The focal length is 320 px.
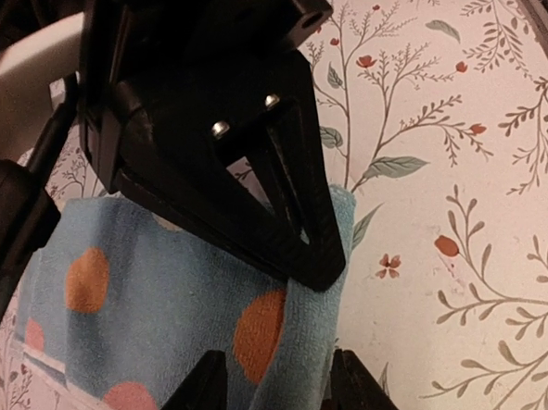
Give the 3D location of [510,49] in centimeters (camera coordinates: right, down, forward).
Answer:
(13.8, -9.2, 13.4)

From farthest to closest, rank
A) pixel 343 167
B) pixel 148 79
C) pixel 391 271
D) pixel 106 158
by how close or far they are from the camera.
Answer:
pixel 343 167, pixel 391 271, pixel 106 158, pixel 148 79

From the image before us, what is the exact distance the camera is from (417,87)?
5.86 inches

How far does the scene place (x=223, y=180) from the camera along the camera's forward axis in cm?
8.0

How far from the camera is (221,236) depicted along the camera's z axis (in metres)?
0.099

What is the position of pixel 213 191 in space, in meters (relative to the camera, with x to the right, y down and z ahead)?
(-0.015, -0.004, 0.079)

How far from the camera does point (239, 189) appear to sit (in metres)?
0.084

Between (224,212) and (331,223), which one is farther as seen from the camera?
(331,223)

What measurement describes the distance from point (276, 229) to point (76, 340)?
16.6 centimetres

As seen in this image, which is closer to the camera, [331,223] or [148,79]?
[148,79]

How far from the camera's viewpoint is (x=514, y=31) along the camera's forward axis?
13.7 centimetres

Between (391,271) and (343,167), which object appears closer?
(391,271)

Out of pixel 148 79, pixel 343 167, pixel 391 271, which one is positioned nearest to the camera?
pixel 148 79

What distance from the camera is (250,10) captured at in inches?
2.68

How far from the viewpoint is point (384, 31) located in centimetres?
17.5

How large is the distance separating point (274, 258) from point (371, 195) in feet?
0.205

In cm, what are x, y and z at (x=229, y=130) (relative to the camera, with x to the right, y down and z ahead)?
(-1.2, -2.0, 8.2)

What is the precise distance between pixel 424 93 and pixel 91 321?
233 mm

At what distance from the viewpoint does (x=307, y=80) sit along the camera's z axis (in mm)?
101

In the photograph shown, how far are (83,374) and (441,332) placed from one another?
0.194m

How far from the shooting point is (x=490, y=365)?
8.8cm

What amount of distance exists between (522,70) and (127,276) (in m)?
0.253

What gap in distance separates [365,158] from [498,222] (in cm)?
6.8
